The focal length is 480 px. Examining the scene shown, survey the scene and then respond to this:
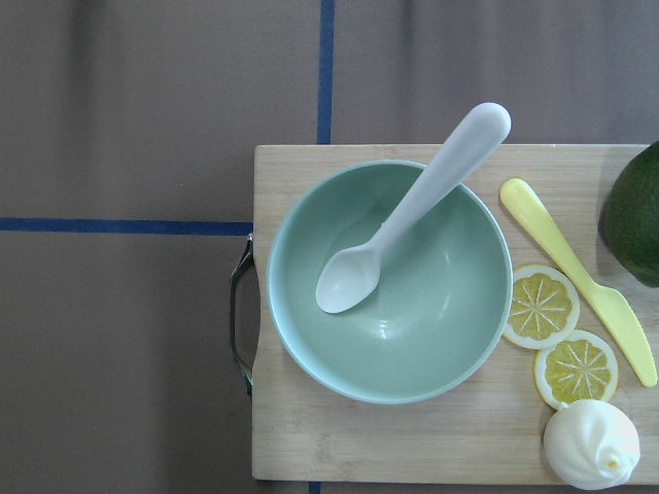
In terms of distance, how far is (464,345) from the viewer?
0.900 ft

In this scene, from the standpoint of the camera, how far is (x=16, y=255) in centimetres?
35.9

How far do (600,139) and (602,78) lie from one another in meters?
0.04

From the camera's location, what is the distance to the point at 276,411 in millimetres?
338

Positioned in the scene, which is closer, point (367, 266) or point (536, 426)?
point (367, 266)

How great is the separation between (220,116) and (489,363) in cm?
26.5

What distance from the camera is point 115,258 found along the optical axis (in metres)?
0.36

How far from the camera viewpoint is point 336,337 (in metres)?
0.30

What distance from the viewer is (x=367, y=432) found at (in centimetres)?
33.7

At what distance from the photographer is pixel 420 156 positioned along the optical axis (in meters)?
0.34

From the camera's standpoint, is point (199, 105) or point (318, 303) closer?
point (318, 303)

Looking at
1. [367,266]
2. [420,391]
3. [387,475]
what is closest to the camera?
[420,391]

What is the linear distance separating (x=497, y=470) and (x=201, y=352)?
0.753 ft

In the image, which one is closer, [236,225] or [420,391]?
[420,391]

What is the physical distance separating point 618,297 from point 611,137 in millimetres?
116

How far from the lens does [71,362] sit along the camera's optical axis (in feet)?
1.17

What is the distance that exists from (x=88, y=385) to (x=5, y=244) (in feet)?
0.41

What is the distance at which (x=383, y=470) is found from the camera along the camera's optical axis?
33.7 cm

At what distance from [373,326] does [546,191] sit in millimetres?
155

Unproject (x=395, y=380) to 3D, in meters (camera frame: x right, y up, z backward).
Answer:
(0.038, -0.079, -0.279)

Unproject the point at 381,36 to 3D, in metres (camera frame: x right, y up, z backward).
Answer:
(0.037, 0.154, -0.350)

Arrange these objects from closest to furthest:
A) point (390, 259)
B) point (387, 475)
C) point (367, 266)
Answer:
point (367, 266) → point (390, 259) → point (387, 475)

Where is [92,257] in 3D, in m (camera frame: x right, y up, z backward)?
(-0.179, -0.009, -0.358)
